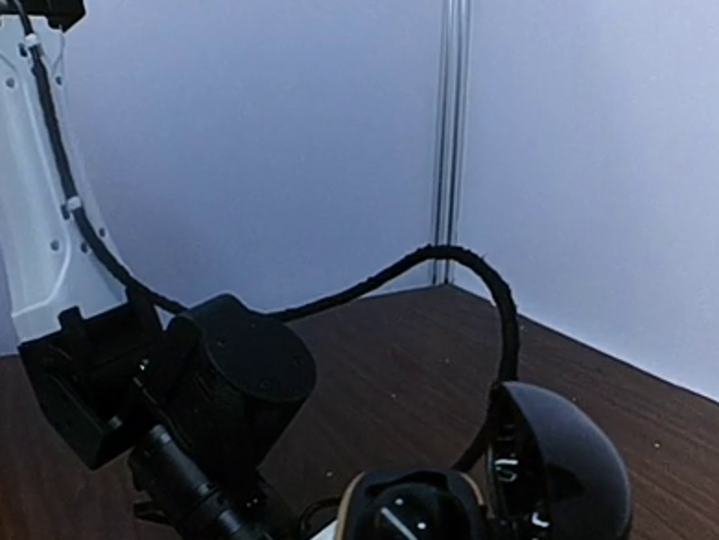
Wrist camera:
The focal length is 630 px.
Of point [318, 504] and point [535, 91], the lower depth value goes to point [318, 504].
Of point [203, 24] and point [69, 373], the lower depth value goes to point [69, 373].
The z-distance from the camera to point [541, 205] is 0.849 meters.
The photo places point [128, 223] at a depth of 0.776 meters.
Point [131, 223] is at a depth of 0.777 meters.
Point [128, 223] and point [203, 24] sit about 0.275 meters from each other.
